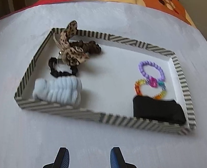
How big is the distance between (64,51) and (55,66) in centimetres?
3.7

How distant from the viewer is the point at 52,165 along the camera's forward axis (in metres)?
0.08

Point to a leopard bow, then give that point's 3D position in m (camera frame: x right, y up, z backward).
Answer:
(71, 51), at (-0.067, 0.070, -0.319)

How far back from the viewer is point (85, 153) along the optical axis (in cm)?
21.6

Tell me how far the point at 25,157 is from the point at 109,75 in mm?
231

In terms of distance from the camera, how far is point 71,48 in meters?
0.32

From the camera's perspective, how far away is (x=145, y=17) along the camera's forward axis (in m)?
0.46

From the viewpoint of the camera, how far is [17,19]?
404 millimetres

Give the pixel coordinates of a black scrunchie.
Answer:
(60, 74)

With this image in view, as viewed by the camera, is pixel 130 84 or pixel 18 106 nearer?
pixel 18 106

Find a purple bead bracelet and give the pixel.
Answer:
(151, 70)

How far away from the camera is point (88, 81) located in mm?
308

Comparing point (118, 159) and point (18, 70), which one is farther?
point (18, 70)

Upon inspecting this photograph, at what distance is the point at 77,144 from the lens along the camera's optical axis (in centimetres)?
22.3

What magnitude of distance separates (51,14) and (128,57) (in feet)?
0.87

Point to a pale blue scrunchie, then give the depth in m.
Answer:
(58, 92), 0.239 m

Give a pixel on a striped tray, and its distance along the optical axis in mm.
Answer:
(65,110), 233 mm

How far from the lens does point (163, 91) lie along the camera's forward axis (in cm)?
32.5

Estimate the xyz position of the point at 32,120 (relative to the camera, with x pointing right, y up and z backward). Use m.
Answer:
(-0.121, -0.059, -0.235)

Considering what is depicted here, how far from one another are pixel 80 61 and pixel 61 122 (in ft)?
0.41

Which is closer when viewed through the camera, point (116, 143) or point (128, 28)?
point (116, 143)

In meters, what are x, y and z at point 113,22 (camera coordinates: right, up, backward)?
(0.031, 0.186, -0.431)
